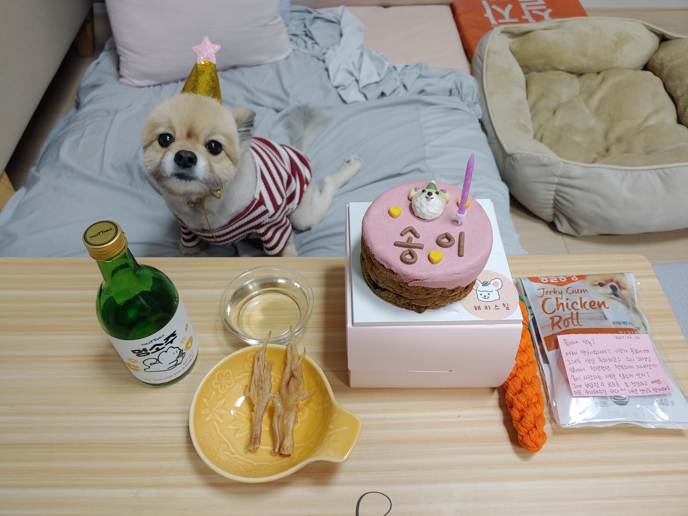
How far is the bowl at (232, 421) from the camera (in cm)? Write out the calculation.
Endpoints: (188, 419), (360, 420)
Actual size ~ 16.4 cm
Apparent size = sqrt((360 - 188)**2 + (420 - 419)**2) = 172 px
Focal length ~ 500 px
Depth = focal length * actual size / apparent size = 500 * 16.4 / 172 = 47.7 cm
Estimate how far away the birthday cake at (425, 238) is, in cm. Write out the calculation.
Endpoints: (361, 246), (492, 246)
Actual size ~ 11.5 cm
Apparent size = 492 - 361 = 131 px
Depth = focal length * actual size / apparent size = 500 * 11.5 / 131 = 43.9 cm
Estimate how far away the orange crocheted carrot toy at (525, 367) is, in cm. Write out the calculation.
Endpoints: (520, 299), (544, 443)
Actual size ~ 15.4 cm
Apparent size = sqrt((544 - 520)**2 + (443 - 299)**2) = 146 px
Depth = focal length * actual size / apparent size = 500 * 15.4 / 146 = 52.7 cm
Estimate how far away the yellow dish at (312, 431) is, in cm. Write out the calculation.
Endpoints: (188, 421), (361, 422)
Actual size ~ 16.4 cm
Apparent size = sqrt((361 - 188)**2 + (422 - 421)**2) = 173 px
Depth = focal length * actual size / apparent size = 500 * 16.4 / 173 = 47.4 cm
